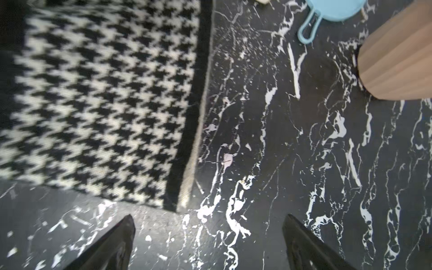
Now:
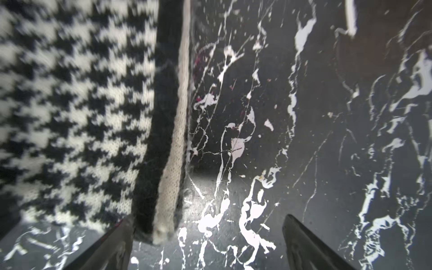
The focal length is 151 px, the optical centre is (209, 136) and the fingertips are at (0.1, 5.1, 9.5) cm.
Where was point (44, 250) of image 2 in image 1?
[81, 225]
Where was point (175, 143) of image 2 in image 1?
[193, 150]
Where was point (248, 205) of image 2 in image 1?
[233, 201]
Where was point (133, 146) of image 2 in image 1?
[168, 149]
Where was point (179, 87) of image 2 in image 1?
[199, 117]
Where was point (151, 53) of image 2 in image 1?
[186, 96]
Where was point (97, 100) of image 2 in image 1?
[150, 119]
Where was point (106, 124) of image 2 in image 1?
[153, 134]
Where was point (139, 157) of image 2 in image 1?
[172, 156]
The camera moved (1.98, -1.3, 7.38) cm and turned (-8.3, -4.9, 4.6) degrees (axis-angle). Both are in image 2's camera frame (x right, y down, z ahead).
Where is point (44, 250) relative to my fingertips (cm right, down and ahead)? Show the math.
Match in image 1: (81, 225)
Lens distortion: small
With the camera's turn undone = (81, 225) rotated by (8.3, 4.9, -4.6) degrees = (115, 201)
Parallax in x = 115 - 44 = 71 px
Pixels from centre = 115 - 209 = -94 px
Depth = (focal length × move right - pixels from centre × move ahead) / parallax = (151 × 1.98 - (-94) × 7.38) / 71 = (298.98 - (-693.72)) / 71 = 992.7 / 71 = 14.0 cm
Right of the camera ≈ -15.3 cm
Down from the camera ≈ 9.9 cm
From the fingertips = (right, down, depth) - fingertips = (-15.3, 9.9, 14.0) - (0.1, 5.1, 9.5) = (-15.4, 4.8, 4.5) cm
Between the fingers? no
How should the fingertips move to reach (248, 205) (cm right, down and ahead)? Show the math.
Match in image 1: (233, 201)
Lens distortion: small, but non-square pixels can throw off triangulation
Depth ≈ 14.9 cm
Right of the camera ≈ 3.8 cm
Down from the camera ≈ 6.3 cm
From the fingertips = (right, down, depth) - fingertips = (3.8, 6.3, 14.9) - (0.1, 5.1, 9.5) = (3.7, 1.2, 5.4) cm
Between the fingers? no
